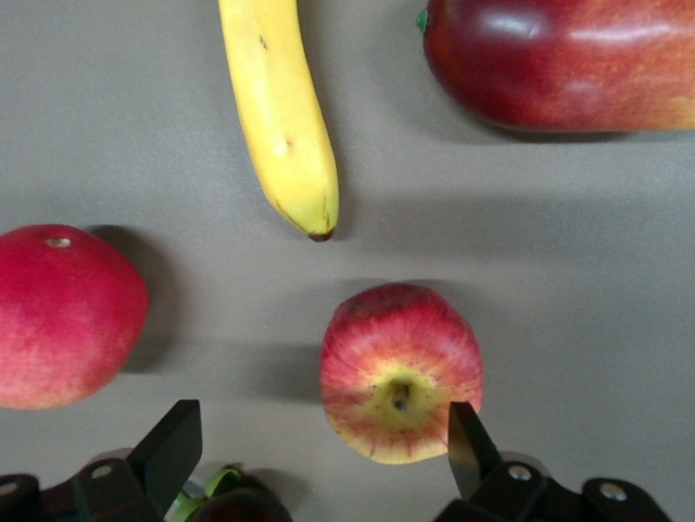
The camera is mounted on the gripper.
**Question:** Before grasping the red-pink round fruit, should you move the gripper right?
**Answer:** No

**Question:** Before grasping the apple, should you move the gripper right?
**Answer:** Yes

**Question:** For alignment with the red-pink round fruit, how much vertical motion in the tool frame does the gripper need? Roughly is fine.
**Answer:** 4 centimeters up

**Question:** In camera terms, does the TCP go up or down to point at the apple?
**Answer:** Up

